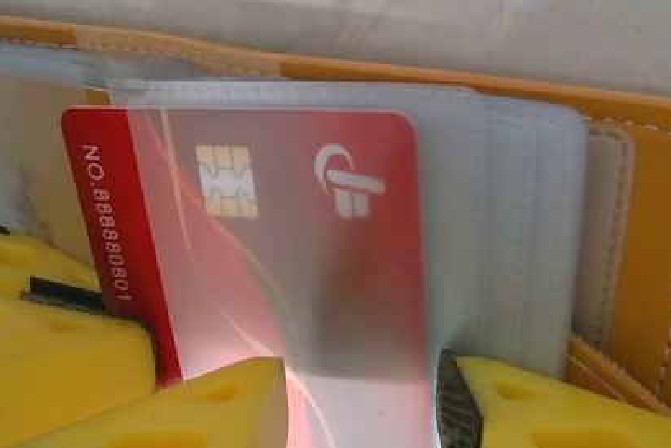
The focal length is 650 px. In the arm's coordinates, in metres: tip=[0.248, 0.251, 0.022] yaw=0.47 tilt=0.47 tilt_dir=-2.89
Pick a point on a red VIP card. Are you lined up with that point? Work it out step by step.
Red VIP card: at (254, 233)
Going straight down, the gripper lands at: (375, 378)
Gap right in the image: about -0.018 m
Gap up in the image: about 0.022 m
Image right, in the arm's axes = (cos(yaw), sin(yaw)) = (cos(0.47), sin(0.47)) = (0.892, 0.453)
Image up, in the arm's axes = (-sin(yaw), cos(yaw)) = (-0.453, 0.892)
Move = gap right * image right + gap up * image up = -0.018 * (0.892, 0.453) + 0.022 * (-0.453, 0.892) = (-0.026, 0.011) m
New position = tip + move = (0.248, 0.251) + (-0.026, 0.011) = (0.222, 0.262) m
Distance to move = sqrt((-0.026)^2 + 0.011^2) = 0.028 m
Lined up (within 0.02 m)? 0.028 >= 0.02, so no
